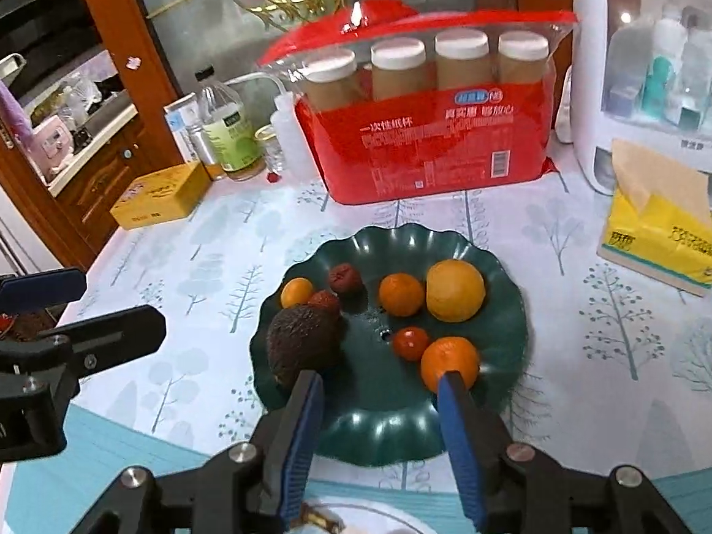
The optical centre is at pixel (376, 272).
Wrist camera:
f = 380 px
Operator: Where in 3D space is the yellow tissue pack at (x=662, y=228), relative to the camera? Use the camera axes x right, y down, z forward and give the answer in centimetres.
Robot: [26.9, -5.2, 28.0]
